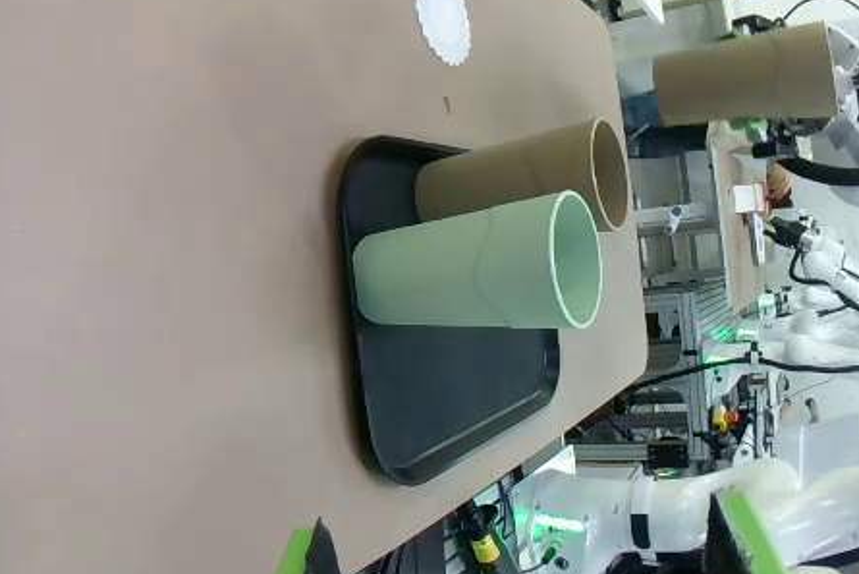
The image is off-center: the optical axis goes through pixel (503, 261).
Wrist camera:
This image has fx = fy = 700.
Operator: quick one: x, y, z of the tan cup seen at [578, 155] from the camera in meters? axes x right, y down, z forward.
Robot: (0.051, -0.071, 0.485)
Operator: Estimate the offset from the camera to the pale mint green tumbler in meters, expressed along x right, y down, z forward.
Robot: (0.008, 0.005, 0.408)
